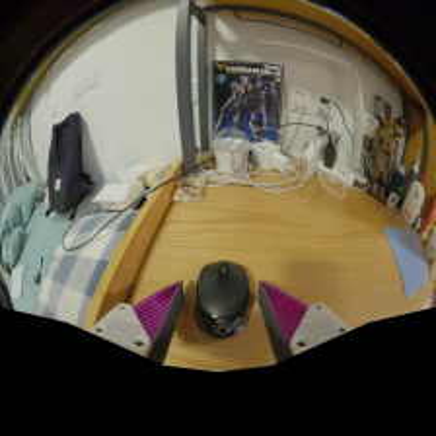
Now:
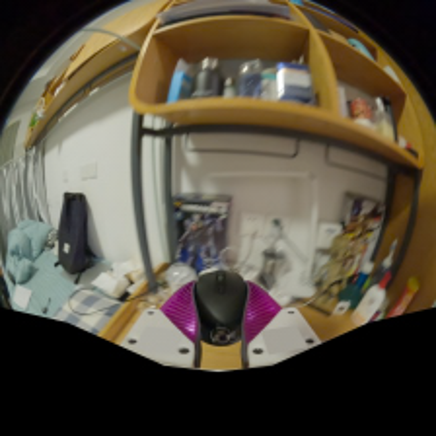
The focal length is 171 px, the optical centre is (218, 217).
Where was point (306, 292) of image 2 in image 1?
[360, 178]
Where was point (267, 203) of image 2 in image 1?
[314, 81]
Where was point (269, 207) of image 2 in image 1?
[316, 85]
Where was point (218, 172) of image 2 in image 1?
[261, 47]
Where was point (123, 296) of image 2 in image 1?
[140, 203]
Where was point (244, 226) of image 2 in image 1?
[292, 100]
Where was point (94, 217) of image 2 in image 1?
[90, 130]
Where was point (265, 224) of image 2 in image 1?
[314, 101]
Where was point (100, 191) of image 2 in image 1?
[99, 96]
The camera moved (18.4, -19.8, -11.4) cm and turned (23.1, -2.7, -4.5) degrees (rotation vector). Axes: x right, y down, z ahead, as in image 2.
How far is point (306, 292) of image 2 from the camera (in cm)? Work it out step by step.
Same point in image 1: (360, 178)
Lens distortion: too large to triangulate
Estimated depth ≈ 50.5 cm
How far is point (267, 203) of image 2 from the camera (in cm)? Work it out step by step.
Same point in image 1: (314, 81)
Lens distortion: too large to triangulate
Estimated depth ≈ 57.1 cm
